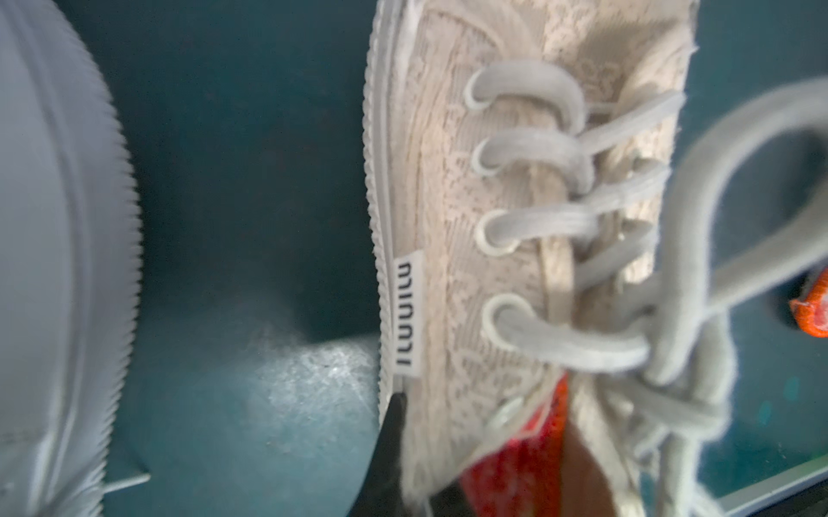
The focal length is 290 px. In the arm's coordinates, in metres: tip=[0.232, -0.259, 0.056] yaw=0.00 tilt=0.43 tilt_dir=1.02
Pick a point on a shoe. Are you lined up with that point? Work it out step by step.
Shoe: pixel (524, 99)
Going straight down, the gripper lands at: (389, 354)
Error right in the image ~ 0.030 m
Error up in the image ~ 0.091 m
Image right, in the arm's axes = (cos(yaw), sin(yaw)) = (cos(0.00), sin(0.00)) = (1.000, 0.000)
Image up, in the arm's axes = (-sin(yaw), cos(yaw)) = (0.000, 1.000)
Move = error right * image right + error up * image up = 0.030 * (1.000, 0.000) + 0.091 * (0.000, 1.000) = (0.030, 0.091) m
Goal = tip + move = (0.232, -0.259) + (0.030, 0.091) = (0.262, -0.168) m
Length of the move = sqrt(0.030**2 + 0.091**2) = 0.096 m
Lined up (within 0.02 m)? 0.096 >= 0.02, so no
